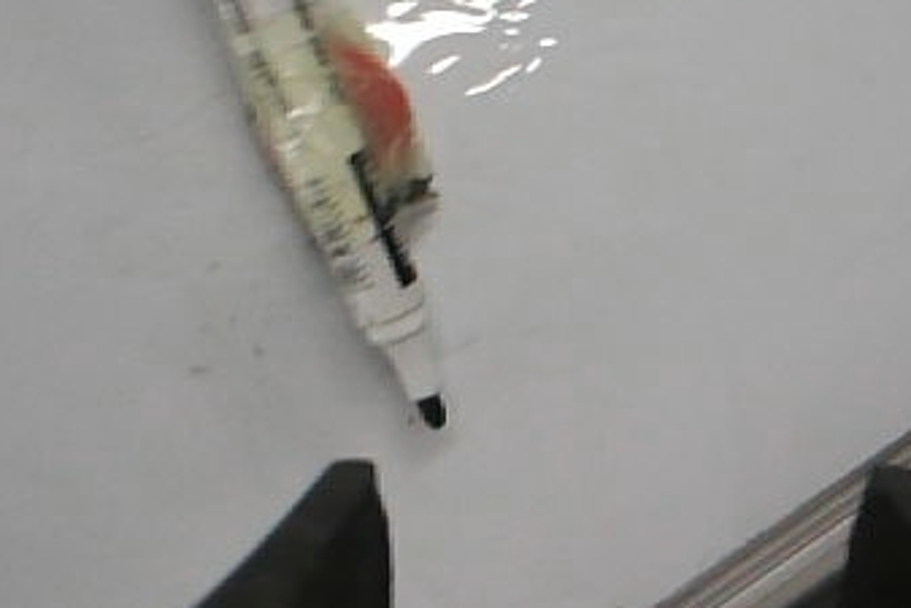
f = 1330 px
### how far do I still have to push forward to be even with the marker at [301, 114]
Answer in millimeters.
Around 133 mm to go.

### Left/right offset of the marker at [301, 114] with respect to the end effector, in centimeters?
Looks like 5.5 cm left.

